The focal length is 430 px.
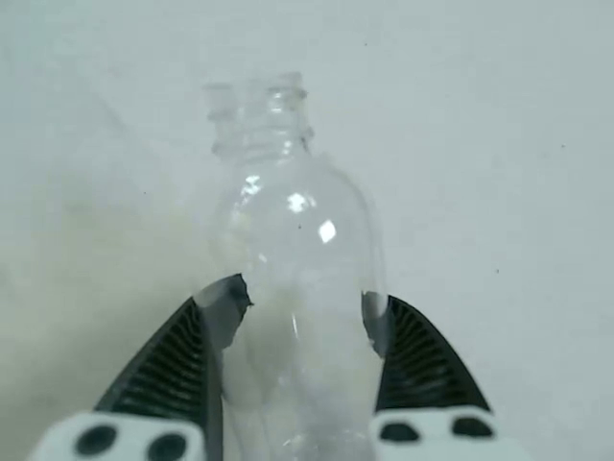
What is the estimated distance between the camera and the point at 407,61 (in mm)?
185

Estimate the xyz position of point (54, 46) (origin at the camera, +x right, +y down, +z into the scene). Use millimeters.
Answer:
(-83, -58, 137)

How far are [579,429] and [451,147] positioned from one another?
5.01 inches

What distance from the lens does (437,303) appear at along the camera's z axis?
16.6 centimetres

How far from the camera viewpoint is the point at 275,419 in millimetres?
132

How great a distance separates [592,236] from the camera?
201 millimetres

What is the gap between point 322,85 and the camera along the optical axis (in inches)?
6.63

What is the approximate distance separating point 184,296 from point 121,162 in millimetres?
47

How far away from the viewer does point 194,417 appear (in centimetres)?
8.5

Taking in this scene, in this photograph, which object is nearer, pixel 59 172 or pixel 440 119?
pixel 59 172

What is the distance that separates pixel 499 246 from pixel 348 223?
72mm

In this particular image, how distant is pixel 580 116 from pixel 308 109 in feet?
0.47

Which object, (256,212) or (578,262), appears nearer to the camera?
(256,212)

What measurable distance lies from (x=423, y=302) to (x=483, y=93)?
0.10m

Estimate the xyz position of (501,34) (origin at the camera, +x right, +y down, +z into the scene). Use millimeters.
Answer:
(89, -94, 208)

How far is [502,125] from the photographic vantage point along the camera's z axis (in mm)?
196

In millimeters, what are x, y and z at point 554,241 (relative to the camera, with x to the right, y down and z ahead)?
(106, 5, 193)

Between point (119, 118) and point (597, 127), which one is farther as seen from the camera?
point (597, 127)

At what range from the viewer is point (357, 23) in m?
0.18

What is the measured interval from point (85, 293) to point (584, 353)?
0.637ft

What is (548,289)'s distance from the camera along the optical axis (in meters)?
0.19
